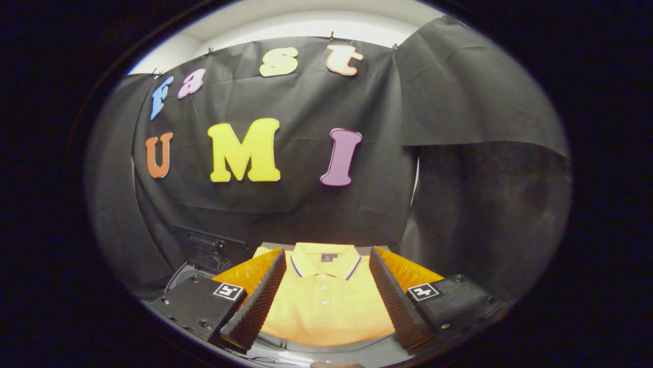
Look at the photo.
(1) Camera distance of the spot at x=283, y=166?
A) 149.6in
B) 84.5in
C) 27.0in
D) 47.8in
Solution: C
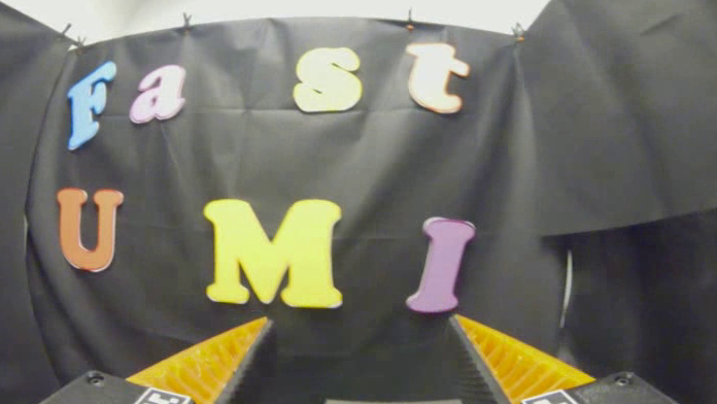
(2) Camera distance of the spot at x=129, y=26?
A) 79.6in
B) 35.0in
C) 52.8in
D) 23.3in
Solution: C
